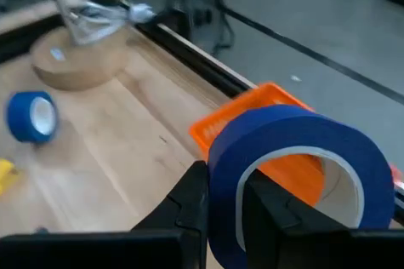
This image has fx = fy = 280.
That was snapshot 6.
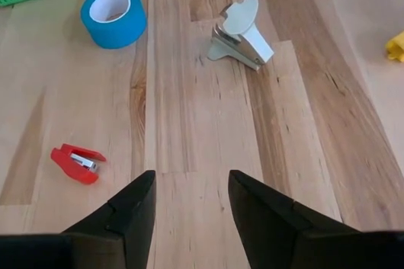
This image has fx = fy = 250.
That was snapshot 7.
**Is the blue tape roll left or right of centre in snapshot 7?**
left

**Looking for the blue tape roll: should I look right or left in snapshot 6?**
left

